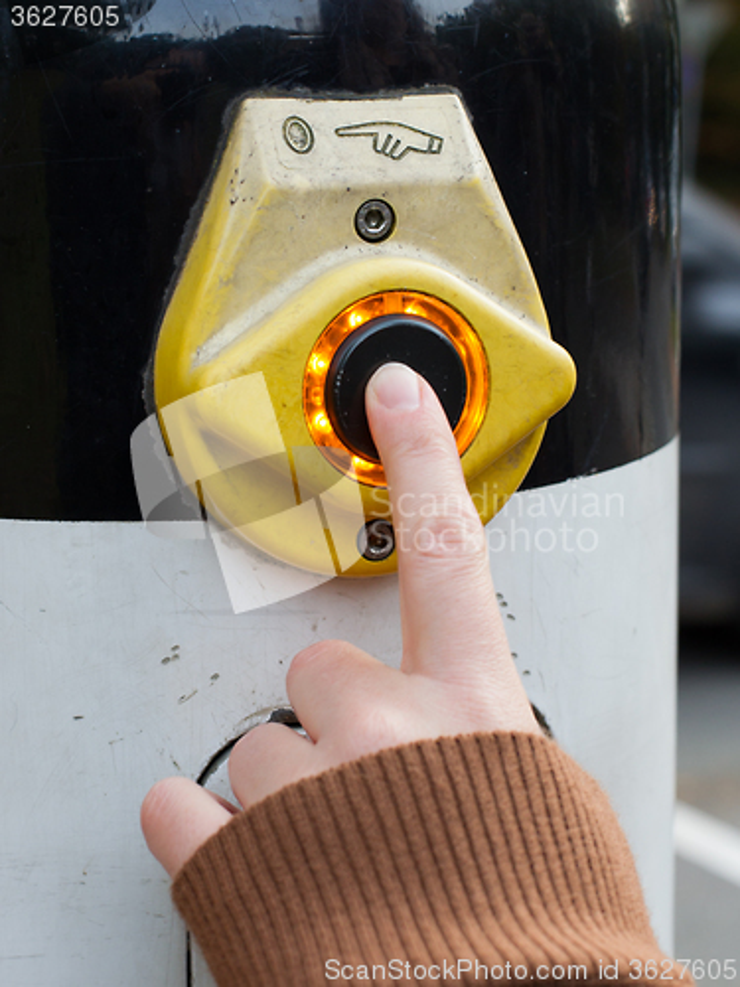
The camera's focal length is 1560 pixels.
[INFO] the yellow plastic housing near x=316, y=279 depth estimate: 36.1 cm.
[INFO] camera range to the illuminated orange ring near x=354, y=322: 36.2 cm.
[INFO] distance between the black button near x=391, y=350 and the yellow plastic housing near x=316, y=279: 2.4 cm.
